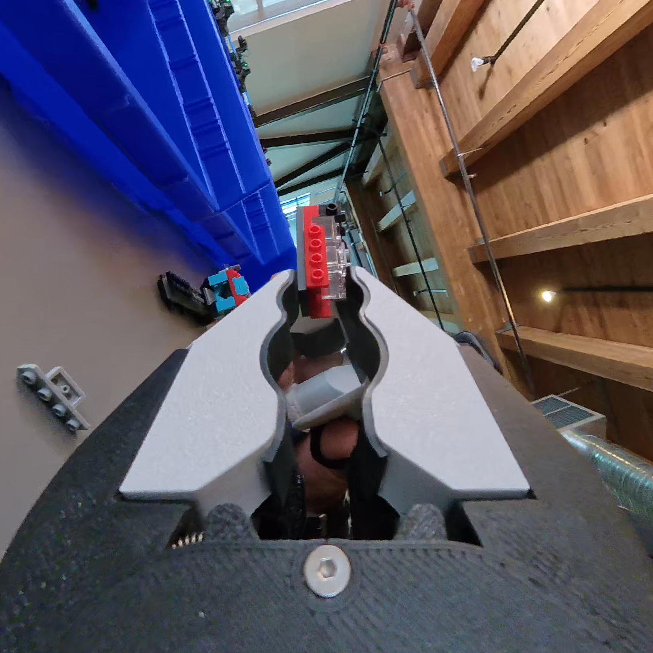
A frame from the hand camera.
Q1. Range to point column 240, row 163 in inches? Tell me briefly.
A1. The camera is 13.1 in from point column 240, row 163.

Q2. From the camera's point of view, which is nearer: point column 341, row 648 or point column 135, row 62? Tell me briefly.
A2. point column 341, row 648

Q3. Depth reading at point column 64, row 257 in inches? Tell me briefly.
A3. It's roughly 7.1 in from the lens.

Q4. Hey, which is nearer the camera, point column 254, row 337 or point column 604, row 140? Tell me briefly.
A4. That's point column 254, row 337.

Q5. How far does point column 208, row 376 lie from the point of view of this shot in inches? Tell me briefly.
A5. Looks like 3.4 in.

